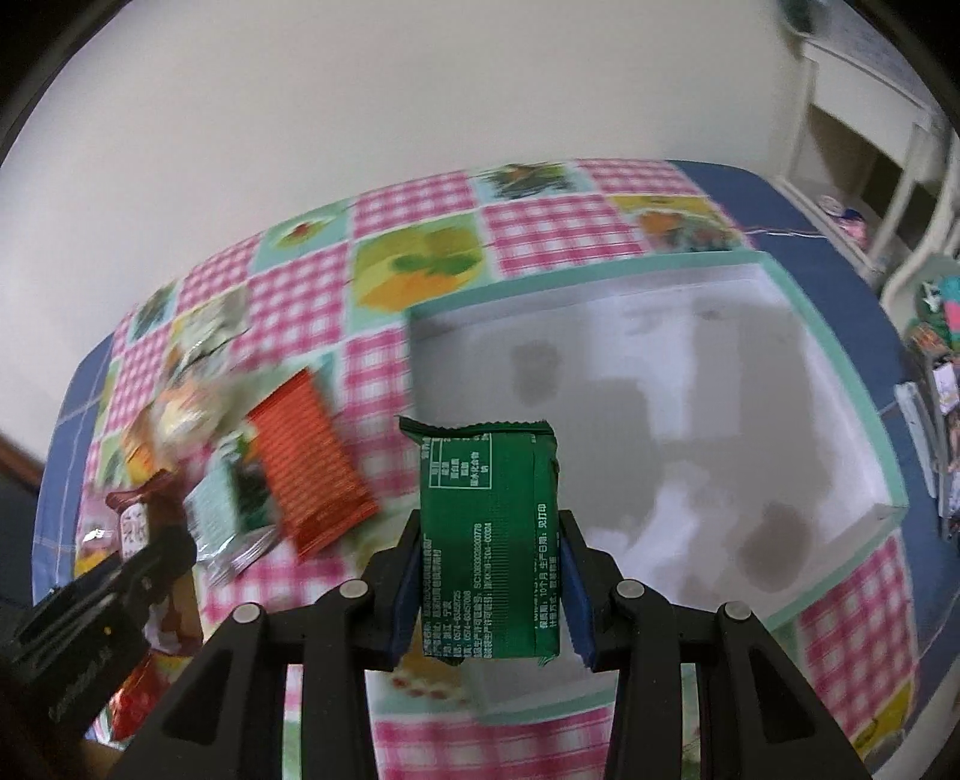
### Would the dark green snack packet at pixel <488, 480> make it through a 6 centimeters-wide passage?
Yes.

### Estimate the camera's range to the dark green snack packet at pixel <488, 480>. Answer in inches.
4.1

